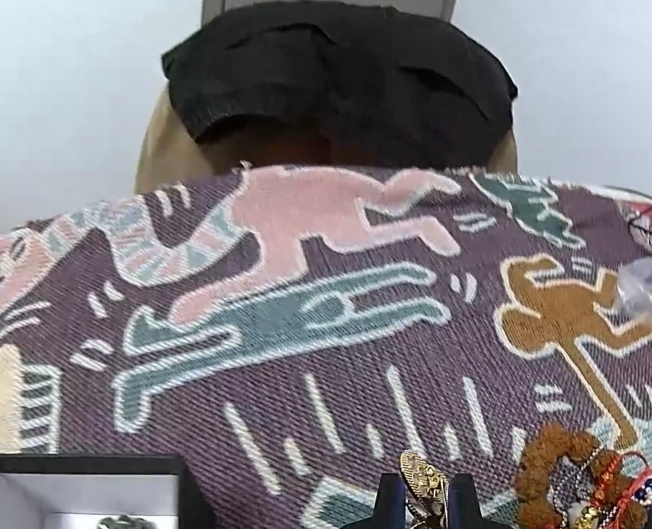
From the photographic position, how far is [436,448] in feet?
0.699

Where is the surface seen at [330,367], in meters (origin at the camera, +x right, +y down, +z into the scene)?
(0.002, 0.060, 0.256)

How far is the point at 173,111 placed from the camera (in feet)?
1.671

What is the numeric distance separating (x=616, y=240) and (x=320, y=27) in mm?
453

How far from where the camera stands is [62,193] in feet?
4.891

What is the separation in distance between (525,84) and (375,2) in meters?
0.647

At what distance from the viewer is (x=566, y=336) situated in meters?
0.285

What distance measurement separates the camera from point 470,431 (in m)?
0.222

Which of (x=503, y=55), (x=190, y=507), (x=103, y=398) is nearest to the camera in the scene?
(x=190, y=507)

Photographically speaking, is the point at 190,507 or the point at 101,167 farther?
the point at 101,167

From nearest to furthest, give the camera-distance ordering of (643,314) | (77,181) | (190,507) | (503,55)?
(190,507)
(643,314)
(503,55)
(77,181)

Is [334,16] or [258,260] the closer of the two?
[258,260]

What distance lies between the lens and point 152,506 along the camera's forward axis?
164 millimetres

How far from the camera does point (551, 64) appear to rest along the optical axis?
1.051 m

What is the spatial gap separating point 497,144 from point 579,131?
62.0cm

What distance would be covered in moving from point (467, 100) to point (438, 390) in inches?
17.25

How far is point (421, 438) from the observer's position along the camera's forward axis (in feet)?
0.715

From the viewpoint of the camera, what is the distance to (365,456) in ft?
0.685

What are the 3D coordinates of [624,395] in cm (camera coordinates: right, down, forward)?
(20.3, 8.3, 24.3)

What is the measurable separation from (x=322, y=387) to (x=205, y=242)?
0.555ft

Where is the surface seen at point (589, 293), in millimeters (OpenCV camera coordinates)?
(220, 16, 326)

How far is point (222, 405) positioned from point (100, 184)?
160.1 centimetres

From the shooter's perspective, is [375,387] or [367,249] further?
[367,249]
